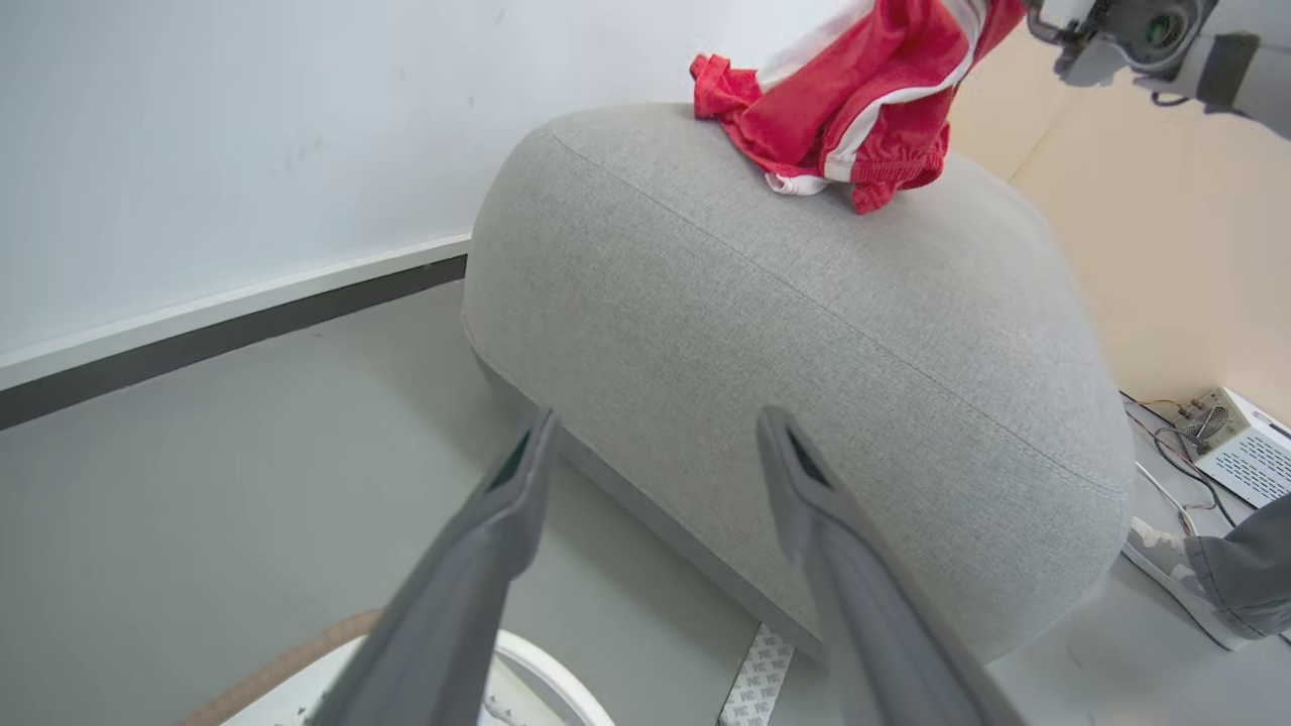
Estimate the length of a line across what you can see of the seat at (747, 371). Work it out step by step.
Actual size ≈ 53.7 cm
Edges: (462, 315), (1132, 447)
Size in the image = √((1132 - 462)² + (447 - 315)²) = 683 px
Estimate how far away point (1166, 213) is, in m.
1.109
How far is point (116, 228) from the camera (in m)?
0.373
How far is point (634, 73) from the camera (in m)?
0.767
